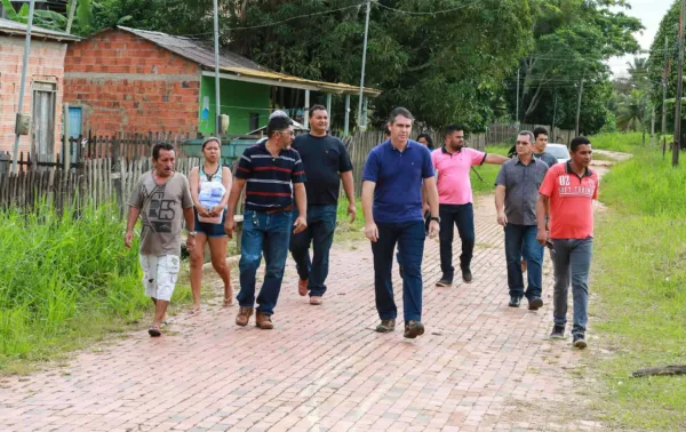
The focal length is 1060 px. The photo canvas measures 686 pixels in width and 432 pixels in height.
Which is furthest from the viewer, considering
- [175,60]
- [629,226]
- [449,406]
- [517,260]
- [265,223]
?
[175,60]

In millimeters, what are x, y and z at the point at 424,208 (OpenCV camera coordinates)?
(981, -89, 12742)

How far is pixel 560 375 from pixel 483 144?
4218 centimetres

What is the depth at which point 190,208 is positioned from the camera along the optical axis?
30.6ft

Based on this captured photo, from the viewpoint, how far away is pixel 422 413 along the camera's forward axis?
6.74 m

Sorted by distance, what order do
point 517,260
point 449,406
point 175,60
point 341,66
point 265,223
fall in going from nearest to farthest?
point 449,406, point 265,223, point 517,260, point 175,60, point 341,66

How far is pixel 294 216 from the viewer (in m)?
10.9

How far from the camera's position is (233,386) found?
23.8ft

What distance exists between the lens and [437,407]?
22.7 ft

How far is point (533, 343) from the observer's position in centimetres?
943

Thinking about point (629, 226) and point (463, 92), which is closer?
point (629, 226)

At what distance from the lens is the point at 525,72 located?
69.3 meters

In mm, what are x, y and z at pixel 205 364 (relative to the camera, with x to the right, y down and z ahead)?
(-1039, 1117, 8008)

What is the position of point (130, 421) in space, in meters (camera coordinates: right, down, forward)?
(-1.25, 1.21, 6.28)

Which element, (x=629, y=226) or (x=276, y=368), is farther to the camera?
(x=629, y=226)

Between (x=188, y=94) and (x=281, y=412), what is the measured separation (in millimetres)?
20480

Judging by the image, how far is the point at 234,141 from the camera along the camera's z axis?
71.9 feet

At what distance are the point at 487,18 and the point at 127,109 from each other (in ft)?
39.3

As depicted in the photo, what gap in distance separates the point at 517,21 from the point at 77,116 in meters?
14.3

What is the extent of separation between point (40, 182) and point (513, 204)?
559cm

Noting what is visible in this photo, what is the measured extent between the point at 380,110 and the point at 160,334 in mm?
27628

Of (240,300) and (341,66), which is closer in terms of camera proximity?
(240,300)

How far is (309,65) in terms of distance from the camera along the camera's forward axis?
32688 mm
